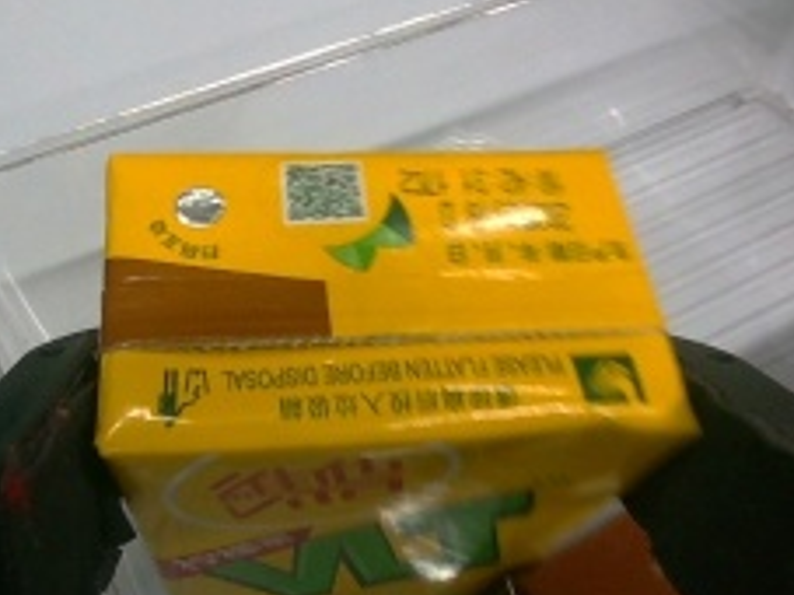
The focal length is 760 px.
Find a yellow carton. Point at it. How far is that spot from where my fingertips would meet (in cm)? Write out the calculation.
Where the fingertips would meet: pixel (372, 371), depth ≈ 11.2 cm
Yellow carton: pixel (393, 390), depth ≈ 7.5 cm
Forward = object depth - fingertip depth = 7.5 - 11.2 = -3.7 cm
Right of the fingertips ≈ -0.1 cm
Down from the fingertips ≈ 0.1 cm
Distance = √(forward² + right² + down²) = √((-3.7)² + (-0.1)² + 0.1²) = 3.7 cm
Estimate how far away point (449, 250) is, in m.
0.083
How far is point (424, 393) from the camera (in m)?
0.075
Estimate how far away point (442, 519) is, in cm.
10.7
